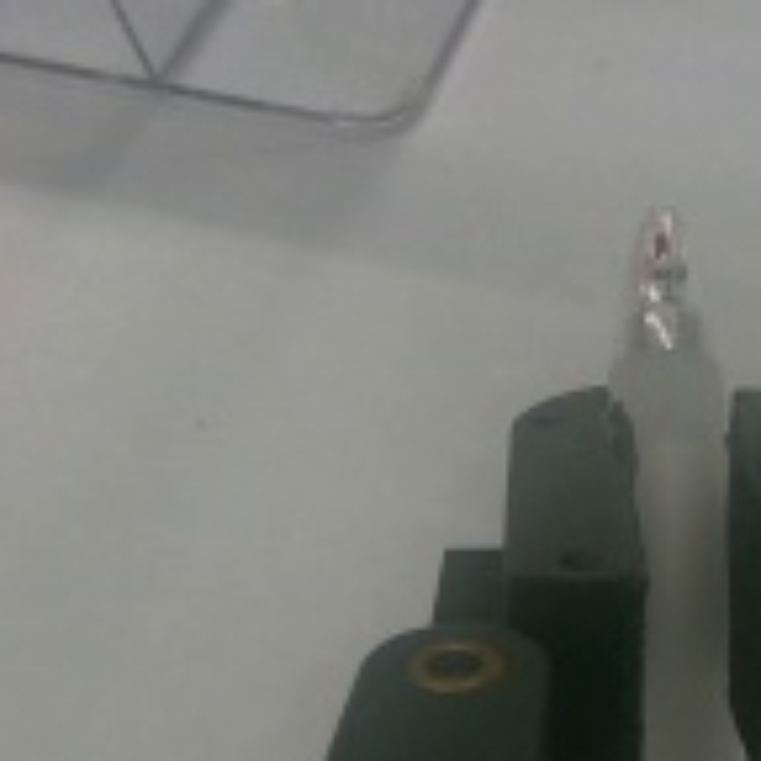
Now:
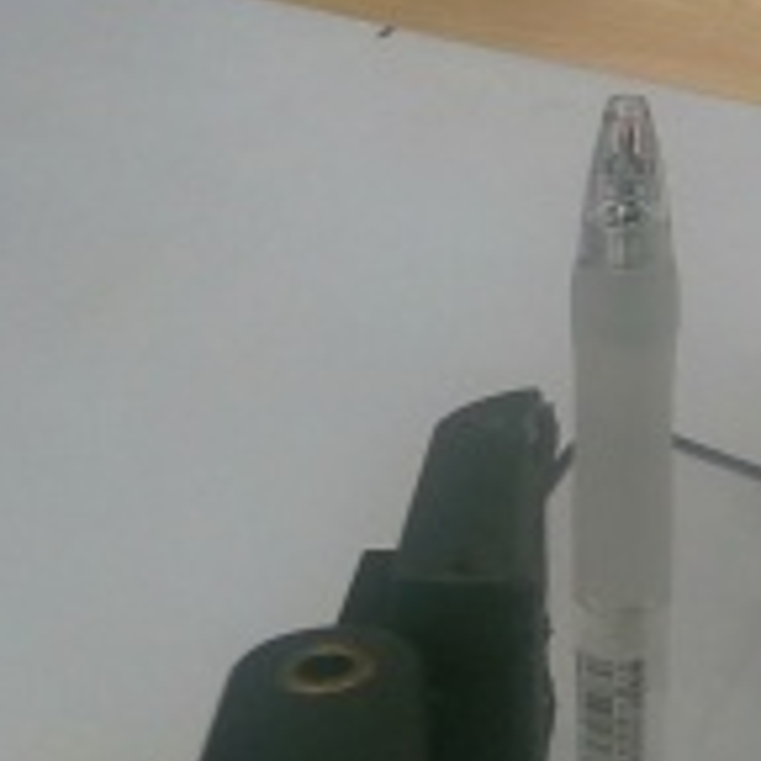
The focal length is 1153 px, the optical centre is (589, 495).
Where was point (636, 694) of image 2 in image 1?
moved
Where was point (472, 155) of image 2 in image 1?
out of view
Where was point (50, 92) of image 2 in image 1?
out of view
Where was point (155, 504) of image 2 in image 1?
out of view
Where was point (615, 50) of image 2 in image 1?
out of view
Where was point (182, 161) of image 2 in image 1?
out of view
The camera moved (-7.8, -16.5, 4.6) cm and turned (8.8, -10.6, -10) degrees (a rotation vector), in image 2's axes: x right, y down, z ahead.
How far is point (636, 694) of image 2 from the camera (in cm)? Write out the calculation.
Same point in image 1: it moved, so can't triangulate
Depth by eye ~ 13.7 cm
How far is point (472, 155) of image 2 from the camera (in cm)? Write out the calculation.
Same point in image 1: out of view, so can't triangulate
Depth by eye ~ 33.9 cm
